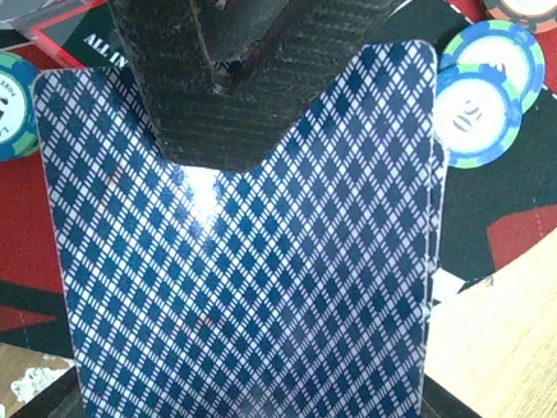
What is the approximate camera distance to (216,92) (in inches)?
2.40

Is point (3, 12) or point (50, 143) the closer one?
point (50, 143)

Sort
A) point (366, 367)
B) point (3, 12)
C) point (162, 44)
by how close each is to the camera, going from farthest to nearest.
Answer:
point (3, 12) > point (366, 367) > point (162, 44)

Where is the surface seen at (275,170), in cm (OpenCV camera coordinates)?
(-0.1, -0.6, 7.4)

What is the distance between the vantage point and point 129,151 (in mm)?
70

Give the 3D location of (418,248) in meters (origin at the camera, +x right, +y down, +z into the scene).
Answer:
(0.020, 0.006, 0.073)

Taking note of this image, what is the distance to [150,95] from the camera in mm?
61

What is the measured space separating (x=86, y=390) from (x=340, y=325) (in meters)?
0.041

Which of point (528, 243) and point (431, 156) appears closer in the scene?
point (431, 156)

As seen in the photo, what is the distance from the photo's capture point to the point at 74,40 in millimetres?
189

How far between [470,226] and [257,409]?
0.484ft

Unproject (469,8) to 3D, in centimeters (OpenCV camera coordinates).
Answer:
(7.5, -7.9, 20.3)

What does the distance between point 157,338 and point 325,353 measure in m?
0.026

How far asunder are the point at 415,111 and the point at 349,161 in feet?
0.036

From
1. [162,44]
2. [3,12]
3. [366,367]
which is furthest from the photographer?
[3,12]

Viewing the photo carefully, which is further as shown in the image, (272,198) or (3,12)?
(3,12)

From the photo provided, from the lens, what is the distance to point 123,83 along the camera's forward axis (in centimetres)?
6.7

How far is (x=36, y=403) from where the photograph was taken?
0.072 meters

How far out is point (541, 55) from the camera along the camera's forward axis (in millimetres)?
196

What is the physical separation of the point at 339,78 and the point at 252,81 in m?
0.015

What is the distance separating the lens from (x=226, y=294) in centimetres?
7.7

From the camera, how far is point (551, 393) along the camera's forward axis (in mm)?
209
